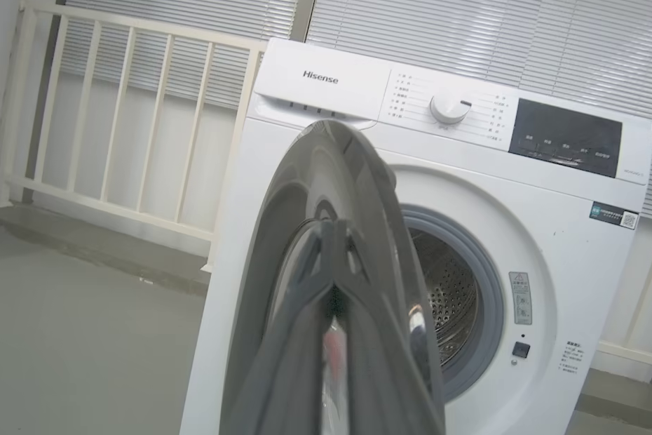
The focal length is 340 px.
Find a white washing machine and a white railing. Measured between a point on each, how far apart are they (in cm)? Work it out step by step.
White washing machine: at (520, 163), depth ≈ 48.7 cm
White railing: at (34, 9), depth ≈ 135.9 cm
Offset in the image plane ≈ 168.9 cm
Depth offset = 135.9 - 48.7 = 87.2 cm
Straight-line distance = √(offset in the image plane² + depth offset²) = √(168.9² + 87.2²) = 190.1 cm
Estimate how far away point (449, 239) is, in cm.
52.5
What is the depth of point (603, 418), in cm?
121.2
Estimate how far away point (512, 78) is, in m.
1.24
